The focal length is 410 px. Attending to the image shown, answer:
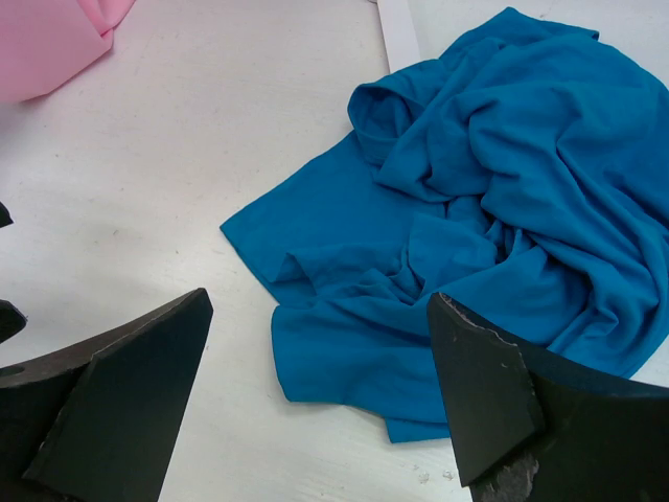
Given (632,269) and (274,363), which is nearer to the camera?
(632,269)

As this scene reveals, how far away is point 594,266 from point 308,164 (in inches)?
9.05

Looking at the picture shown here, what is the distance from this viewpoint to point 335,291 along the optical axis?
294mm

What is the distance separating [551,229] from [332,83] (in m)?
0.252

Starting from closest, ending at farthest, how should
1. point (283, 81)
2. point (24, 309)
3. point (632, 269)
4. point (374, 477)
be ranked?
point (632, 269) < point (374, 477) < point (24, 309) < point (283, 81)

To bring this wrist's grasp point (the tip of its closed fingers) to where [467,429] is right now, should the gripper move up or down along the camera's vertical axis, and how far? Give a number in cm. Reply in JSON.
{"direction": "down", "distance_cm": 3.0}

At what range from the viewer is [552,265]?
0.247m

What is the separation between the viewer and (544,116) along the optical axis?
25.3 centimetres

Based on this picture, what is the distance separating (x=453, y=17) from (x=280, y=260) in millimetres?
301

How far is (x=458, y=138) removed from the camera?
27.3 centimetres

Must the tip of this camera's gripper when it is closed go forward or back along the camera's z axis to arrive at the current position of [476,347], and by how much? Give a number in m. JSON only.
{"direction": "back", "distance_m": 0.045}

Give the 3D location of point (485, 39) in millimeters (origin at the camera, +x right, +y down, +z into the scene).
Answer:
(124, -180, 335)

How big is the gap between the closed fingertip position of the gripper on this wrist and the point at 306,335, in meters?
0.139

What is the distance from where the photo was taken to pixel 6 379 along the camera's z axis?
6.9 centimetres

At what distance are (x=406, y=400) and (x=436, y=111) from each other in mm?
197

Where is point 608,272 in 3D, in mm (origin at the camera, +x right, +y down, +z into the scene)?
(152, 8, 224)

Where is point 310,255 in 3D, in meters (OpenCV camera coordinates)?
(-0.017, -0.001, 0.295)

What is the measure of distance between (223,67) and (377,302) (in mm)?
313

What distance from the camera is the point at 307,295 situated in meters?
0.310

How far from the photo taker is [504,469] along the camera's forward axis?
0.289 ft

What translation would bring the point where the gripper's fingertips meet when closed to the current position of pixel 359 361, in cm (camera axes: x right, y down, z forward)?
(2.2, 5.1, 11.6)

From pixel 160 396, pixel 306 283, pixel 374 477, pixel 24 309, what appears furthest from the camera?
pixel 24 309

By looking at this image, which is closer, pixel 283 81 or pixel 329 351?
pixel 329 351

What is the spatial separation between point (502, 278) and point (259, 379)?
0.591ft

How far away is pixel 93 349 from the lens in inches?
3.49

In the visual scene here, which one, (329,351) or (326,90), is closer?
(329,351)

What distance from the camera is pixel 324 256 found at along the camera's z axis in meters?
0.296
